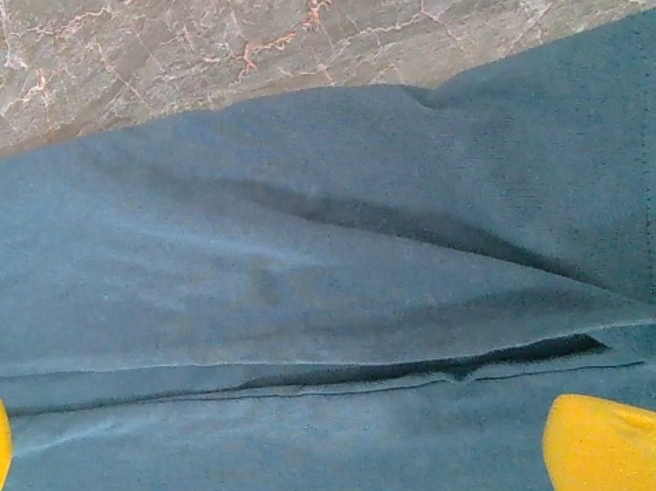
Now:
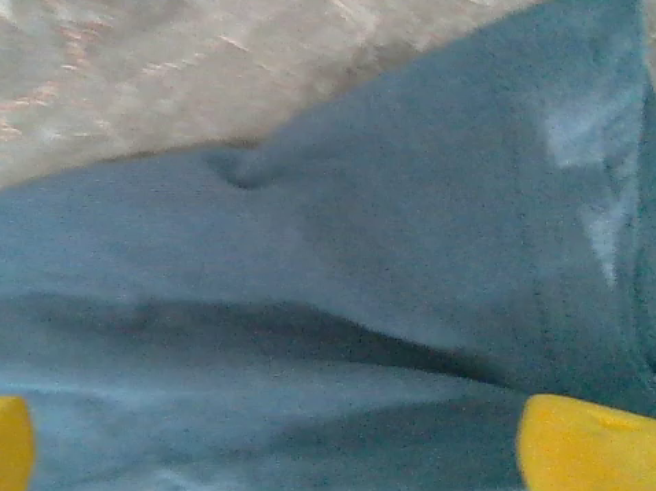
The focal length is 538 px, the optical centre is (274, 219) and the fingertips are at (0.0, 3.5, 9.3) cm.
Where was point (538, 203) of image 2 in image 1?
out of view
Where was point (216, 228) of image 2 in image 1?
[397, 141]
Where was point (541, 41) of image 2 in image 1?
out of view
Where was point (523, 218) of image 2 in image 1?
[643, 164]
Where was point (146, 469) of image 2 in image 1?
[292, 335]
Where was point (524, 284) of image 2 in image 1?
[637, 217]
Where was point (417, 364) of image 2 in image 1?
[533, 264]
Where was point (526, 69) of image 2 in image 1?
out of view
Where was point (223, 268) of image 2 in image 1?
[395, 172]
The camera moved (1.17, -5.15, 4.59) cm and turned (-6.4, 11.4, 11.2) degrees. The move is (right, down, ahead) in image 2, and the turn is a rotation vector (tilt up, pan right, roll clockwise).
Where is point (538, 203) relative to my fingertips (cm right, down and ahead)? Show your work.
In image 1: out of view, so can't triangulate
Depth by eye ~ 12.1 cm
Right of the camera = (x - centre x) * depth / focal length = (538 - 274) * 12.1 / 538 = 5.9 cm
Down from the camera = (y - centre y) * depth / focal length = (203 - 219) * 12.1 / 538 = -0.4 cm
Offset = (right, down, depth) - fingertips = (5.9, -0.4, 12.1) - (0.0, 3.5, 9.3) = (5.9, -3.9, 2.8) cm
Would closing now pinch that exact spot? no
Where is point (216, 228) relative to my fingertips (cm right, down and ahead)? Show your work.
In image 1: (397, 141)
Lens distortion: small
With the camera's turn undone = (397, 141) rotated by (6.4, -11.4, -11.2) degrees = (267, 69)
Shift in y = 69 - 228 = -159 px
Pixels from centre = 69 - 219 = -150 px
Depth = (focal length * move down - pixels from centre * move ahead) / shift = (538 * (-5.15) - (-150) * 4.59) / (-159) = (-2770.7 - (-688.5)) / (-159) = -2082.2 / (-159) = 13.1 cm
Right of the camera = (x - centre x) * depth / focal length = (216 - 274) * 13.1 / 538 = -1.4 cm
Down from the camera = (y - centre y) * depth / focal length = (228 - 219) * 13.1 / 538 = 0.2 cm
Offset = (right, down, depth) - fingertips = (-1.4, 0.2, 13.1) - (0.0, 3.5, 9.3) = (-1.4, -3.3, 3.8) cm
Would closing now pinch that exact spot? no
